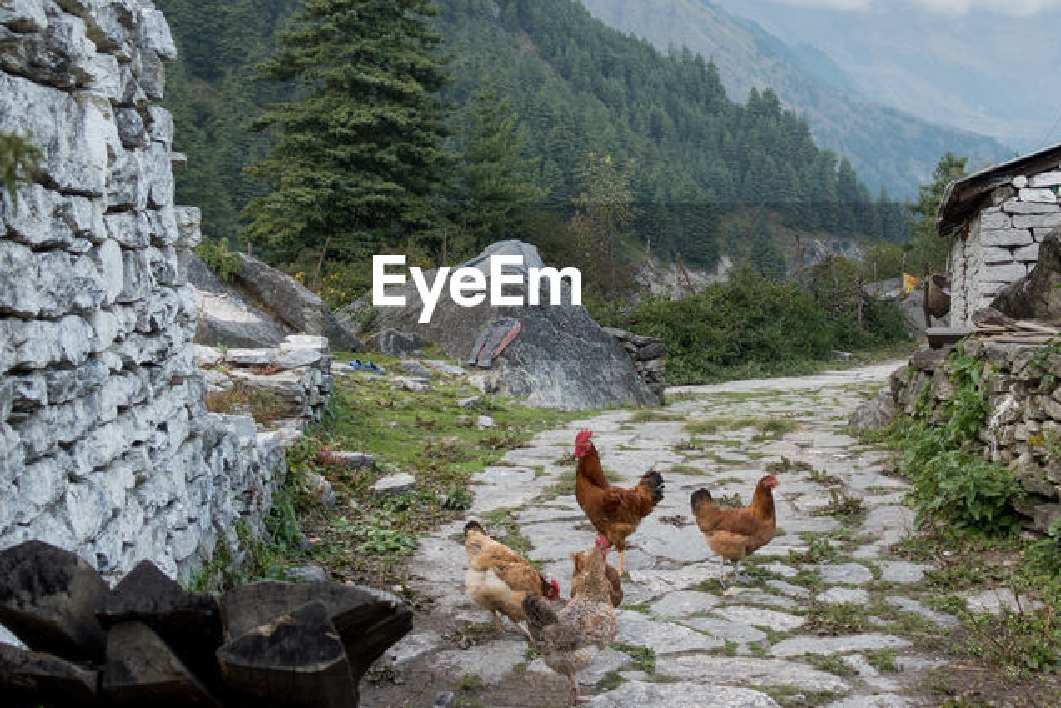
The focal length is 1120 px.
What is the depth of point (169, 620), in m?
2.283
